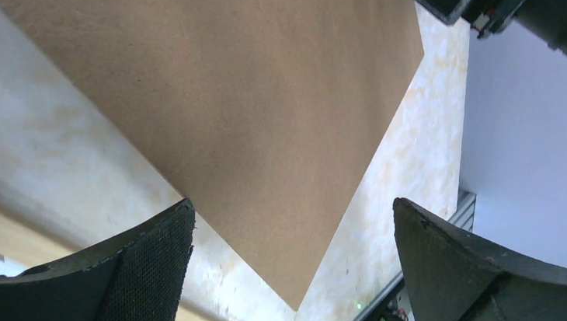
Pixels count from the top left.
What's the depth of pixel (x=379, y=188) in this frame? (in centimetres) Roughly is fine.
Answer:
Depth: 38 centimetres.
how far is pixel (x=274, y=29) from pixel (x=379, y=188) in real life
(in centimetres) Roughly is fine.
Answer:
approx 22 centimetres
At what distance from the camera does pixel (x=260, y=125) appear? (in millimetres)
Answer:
Around 247 millimetres.
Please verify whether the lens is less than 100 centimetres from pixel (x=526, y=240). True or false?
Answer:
True.
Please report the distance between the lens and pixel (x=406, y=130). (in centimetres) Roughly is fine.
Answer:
Depth: 39 centimetres.
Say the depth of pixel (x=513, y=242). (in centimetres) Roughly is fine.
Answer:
It's roughly 58 centimetres from the lens.
